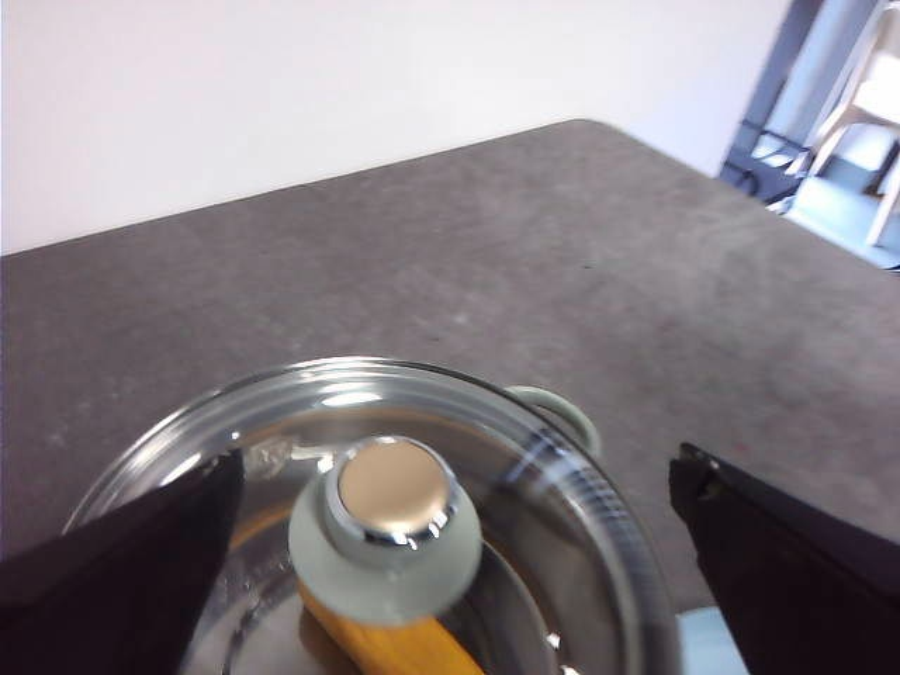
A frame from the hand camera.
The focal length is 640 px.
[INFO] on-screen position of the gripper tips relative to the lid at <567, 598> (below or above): above
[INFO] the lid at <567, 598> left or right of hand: right
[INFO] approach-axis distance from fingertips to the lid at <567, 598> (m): 0.147
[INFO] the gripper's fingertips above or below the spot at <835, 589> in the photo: above
